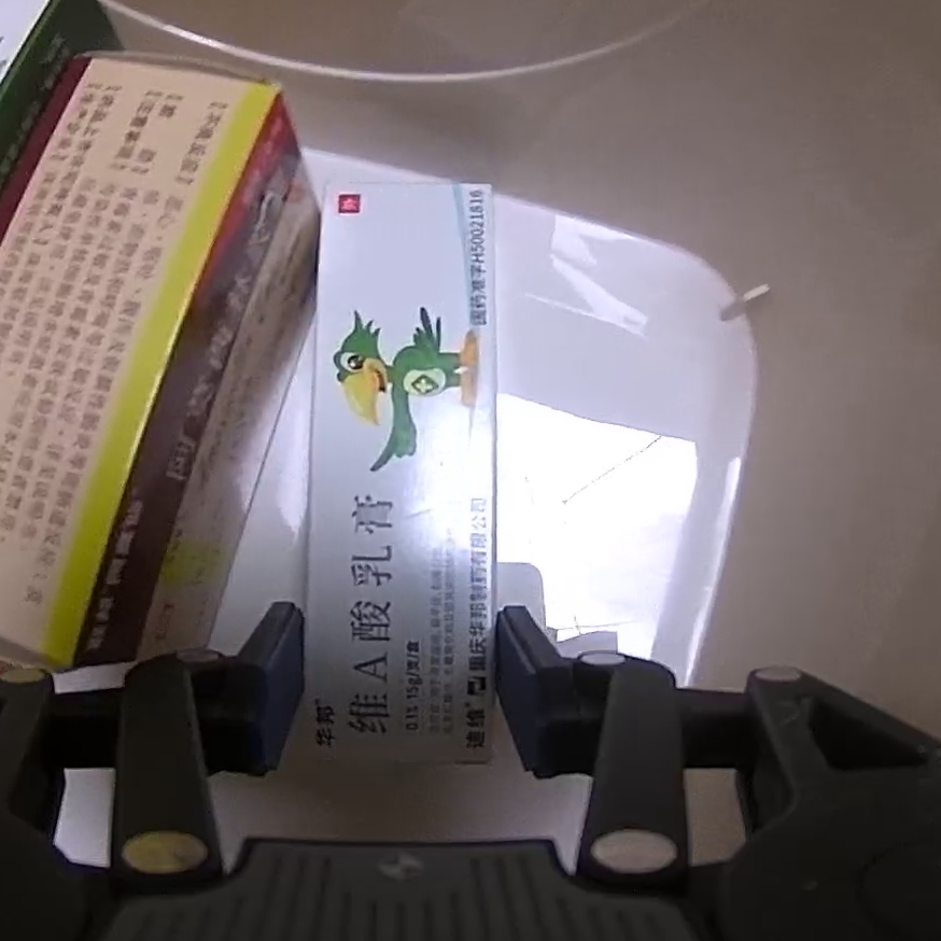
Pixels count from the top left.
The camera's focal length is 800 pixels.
1. Hey, how wide's the parrot-printed box? Measure in cm. No need to be exact. Number only.
3
2. i need the depth for the parrot-printed box
Measure in cm. No need to be exact. Number only.
15
3. how long is the parrot-printed box
Measure in cm. No need to be exact. Number only.
12
